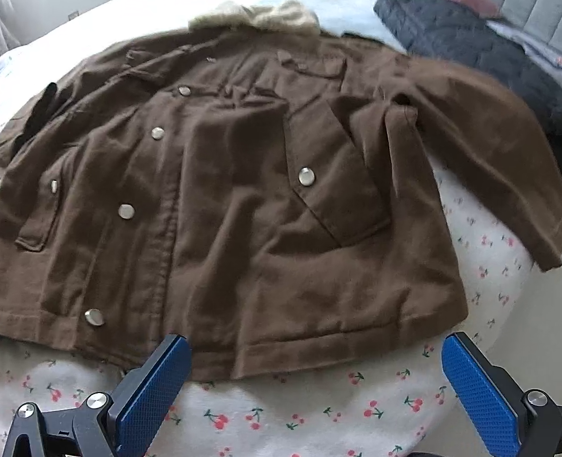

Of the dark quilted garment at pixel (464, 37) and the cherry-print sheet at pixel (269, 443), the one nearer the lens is the cherry-print sheet.
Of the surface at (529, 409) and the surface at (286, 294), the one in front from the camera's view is the surface at (529, 409).
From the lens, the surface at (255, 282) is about 23.9 centimetres away.
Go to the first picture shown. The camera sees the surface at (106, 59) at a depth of 45.9 centimetres.
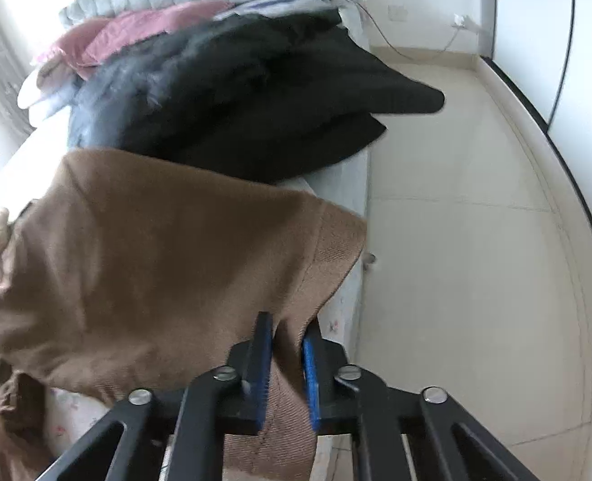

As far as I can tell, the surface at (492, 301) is 52.6 centimetres from the camera.
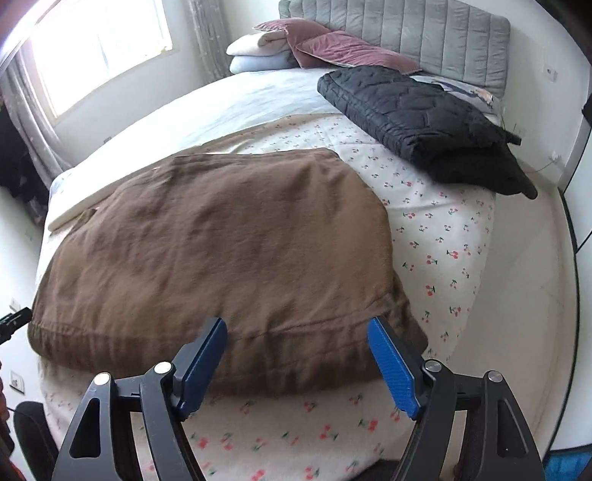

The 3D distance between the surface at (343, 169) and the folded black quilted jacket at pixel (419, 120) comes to 22.4 centimetres.
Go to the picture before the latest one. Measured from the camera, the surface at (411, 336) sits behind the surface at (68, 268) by 38.9 centimetres.
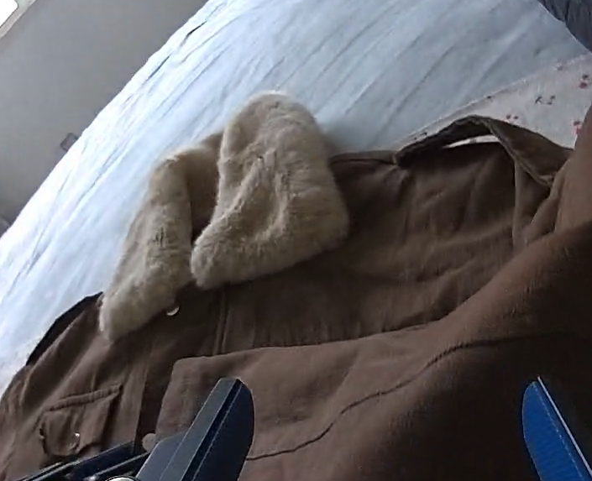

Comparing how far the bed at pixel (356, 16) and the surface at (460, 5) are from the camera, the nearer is the surface at (460, 5).
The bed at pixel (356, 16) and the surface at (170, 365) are 48.0 centimetres apart.
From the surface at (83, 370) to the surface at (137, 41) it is 204.3 centimetres.
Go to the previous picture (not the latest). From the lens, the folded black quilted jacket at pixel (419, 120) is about 35.2 centimetres away.
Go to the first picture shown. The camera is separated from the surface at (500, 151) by 31.9 centimetres.
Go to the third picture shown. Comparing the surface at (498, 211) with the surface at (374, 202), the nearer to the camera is the surface at (374, 202).
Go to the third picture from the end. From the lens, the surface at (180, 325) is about 15.5 centimetres away.
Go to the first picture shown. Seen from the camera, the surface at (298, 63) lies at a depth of 43.9 centimetres.
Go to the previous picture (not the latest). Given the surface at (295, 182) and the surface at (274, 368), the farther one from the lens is the surface at (295, 182).
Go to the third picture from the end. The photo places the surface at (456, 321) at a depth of 52.9 centimetres.
